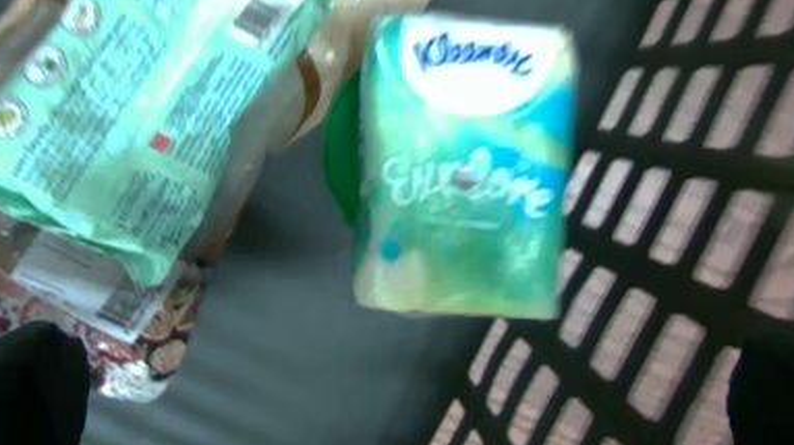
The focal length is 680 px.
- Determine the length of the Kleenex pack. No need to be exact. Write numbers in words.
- Seven centimetres.
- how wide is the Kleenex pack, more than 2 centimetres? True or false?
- True.
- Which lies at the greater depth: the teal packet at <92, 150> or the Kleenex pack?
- The teal packet.
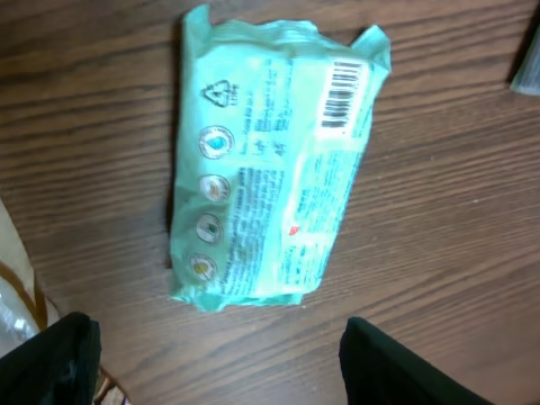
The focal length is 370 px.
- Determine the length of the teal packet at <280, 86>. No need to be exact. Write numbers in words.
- Twelve centimetres.
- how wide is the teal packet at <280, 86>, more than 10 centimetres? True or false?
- False.
